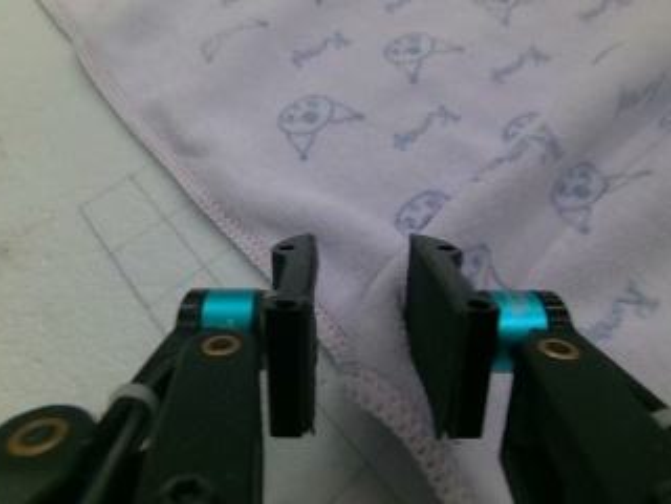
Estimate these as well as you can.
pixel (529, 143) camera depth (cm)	13.5
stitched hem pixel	(368, 391)
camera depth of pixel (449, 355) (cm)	7.6
